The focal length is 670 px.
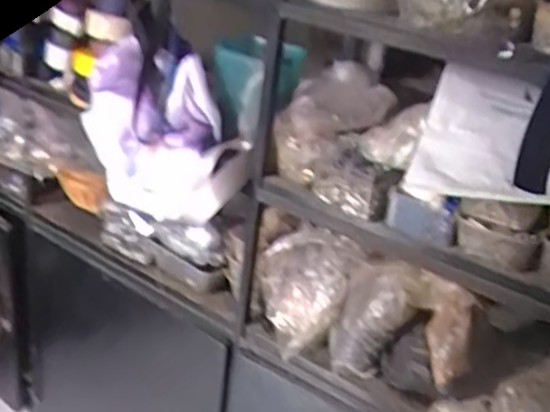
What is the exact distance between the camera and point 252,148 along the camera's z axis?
965 millimetres

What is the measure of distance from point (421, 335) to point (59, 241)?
2.456 feet

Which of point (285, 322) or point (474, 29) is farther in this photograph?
point (285, 322)

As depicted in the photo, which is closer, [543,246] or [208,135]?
[543,246]

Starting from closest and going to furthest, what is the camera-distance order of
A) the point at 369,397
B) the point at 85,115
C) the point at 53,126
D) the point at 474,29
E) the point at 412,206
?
the point at 474,29, the point at 412,206, the point at 369,397, the point at 85,115, the point at 53,126

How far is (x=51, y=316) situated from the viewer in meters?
1.419

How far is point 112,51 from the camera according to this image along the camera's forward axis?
1.045 metres

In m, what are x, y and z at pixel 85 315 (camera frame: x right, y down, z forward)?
(-0.376, 0.218, 1.345)

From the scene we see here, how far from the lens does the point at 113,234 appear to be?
4.111ft

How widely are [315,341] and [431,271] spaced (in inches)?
10.40

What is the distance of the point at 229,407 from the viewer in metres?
1.159

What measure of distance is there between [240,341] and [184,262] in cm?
17.0

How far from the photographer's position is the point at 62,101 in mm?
1191

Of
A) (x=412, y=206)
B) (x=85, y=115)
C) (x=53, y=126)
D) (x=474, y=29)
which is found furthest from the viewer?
(x=53, y=126)

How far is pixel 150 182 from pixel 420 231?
0.424 m

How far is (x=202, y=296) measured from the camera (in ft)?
3.767

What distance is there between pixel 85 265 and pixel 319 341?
0.512 meters

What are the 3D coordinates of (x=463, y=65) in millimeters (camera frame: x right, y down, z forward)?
(215, -160, 757)

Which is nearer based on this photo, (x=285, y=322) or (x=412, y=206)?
(x=412, y=206)

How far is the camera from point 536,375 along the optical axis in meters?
0.922

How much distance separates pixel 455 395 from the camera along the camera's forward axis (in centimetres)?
93.0

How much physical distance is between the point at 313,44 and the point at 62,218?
0.609 m

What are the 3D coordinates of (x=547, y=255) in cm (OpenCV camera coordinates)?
(31.5, 5.7, 76.5)
